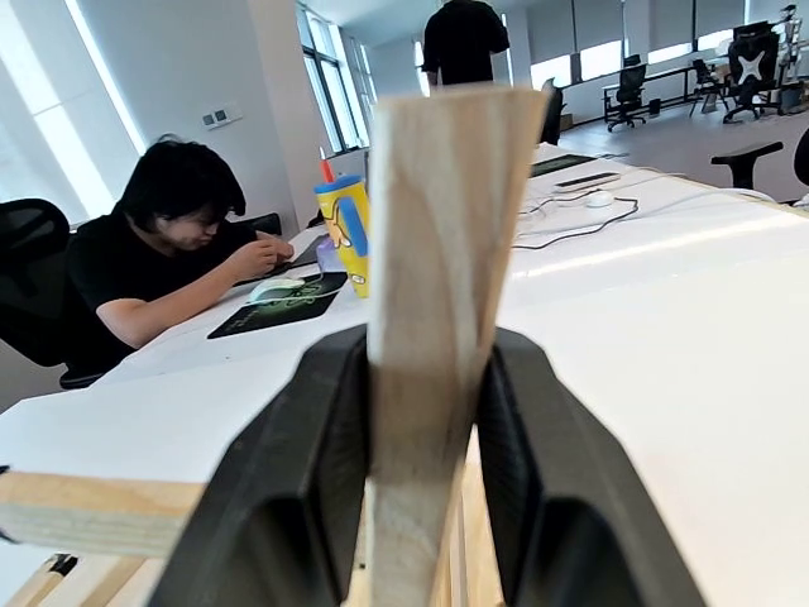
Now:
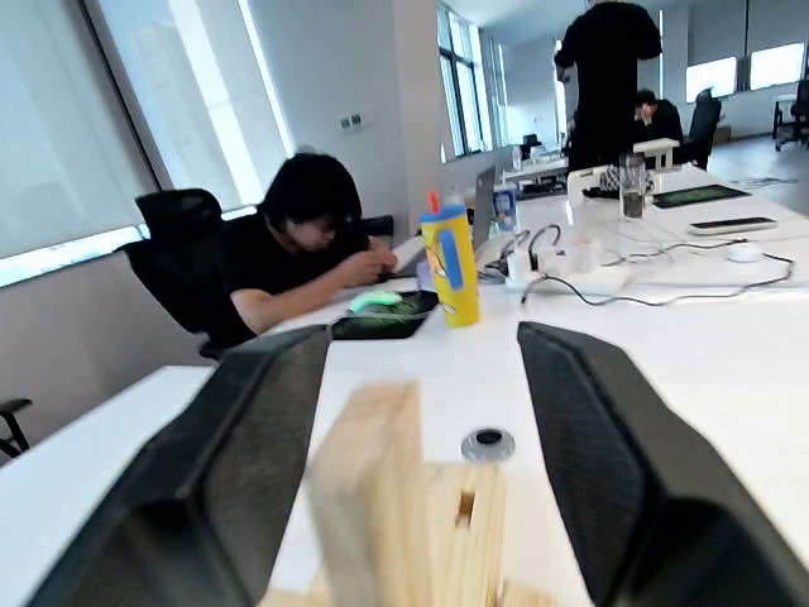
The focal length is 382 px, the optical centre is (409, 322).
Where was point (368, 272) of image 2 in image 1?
[262, 262]
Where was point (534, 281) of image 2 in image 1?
hidden
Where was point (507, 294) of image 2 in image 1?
hidden
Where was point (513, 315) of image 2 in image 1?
hidden
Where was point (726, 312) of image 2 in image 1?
[594, 244]
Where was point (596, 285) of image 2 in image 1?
hidden
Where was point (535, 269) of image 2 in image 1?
hidden
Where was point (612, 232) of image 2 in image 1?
hidden
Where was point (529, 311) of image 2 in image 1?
hidden
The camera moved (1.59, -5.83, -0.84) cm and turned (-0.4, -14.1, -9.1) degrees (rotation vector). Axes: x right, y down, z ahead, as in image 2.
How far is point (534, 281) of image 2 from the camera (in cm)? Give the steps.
Match in image 1: hidden, so can't triangulate
Depth by eye ≈ 77.6 cm
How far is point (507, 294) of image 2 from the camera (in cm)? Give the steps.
Match in image 1: hidden, so can't triangulate
Depth by eye ≈ 81.4 cm
